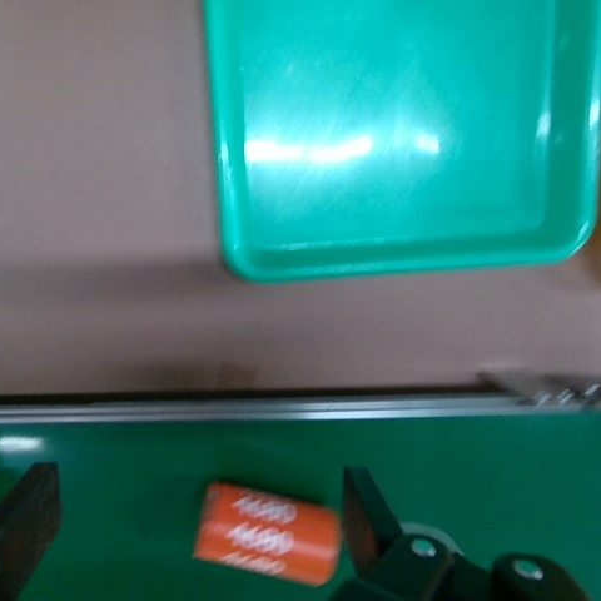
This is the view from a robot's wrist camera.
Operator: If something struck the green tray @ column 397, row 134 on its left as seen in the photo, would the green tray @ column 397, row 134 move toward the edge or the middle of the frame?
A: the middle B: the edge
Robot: B
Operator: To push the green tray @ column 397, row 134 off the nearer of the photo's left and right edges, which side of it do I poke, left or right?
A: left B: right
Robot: A
